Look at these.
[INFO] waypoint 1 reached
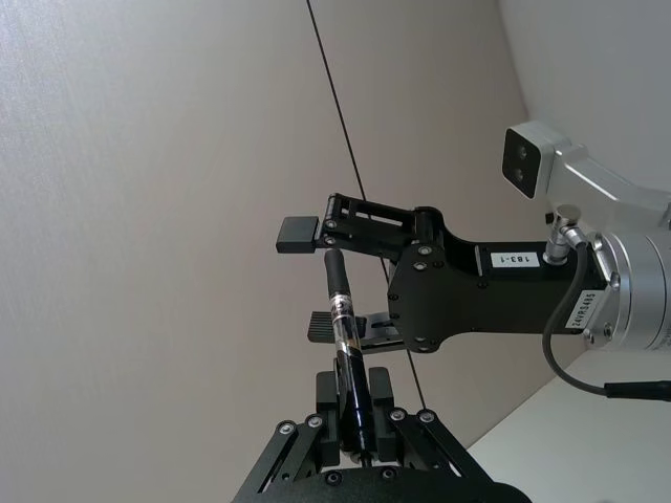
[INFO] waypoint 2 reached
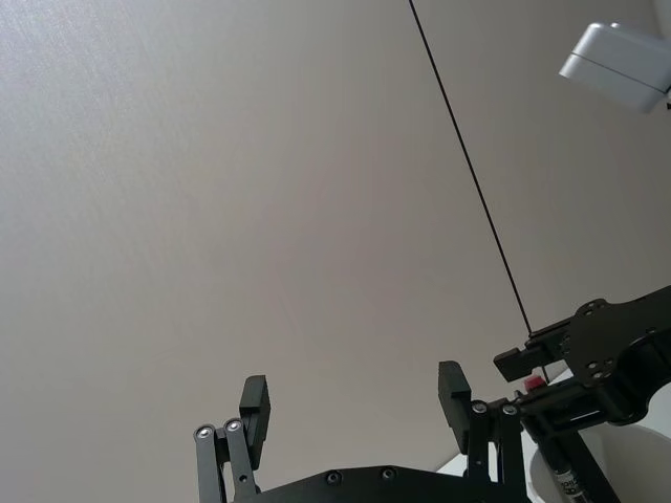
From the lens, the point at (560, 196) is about 53 cm away.
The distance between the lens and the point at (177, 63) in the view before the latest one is 41 cm.
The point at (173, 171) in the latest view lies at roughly 36 cm from the camera.
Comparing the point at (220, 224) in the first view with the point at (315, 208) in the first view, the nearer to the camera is the point at (220, 224) in the first view.
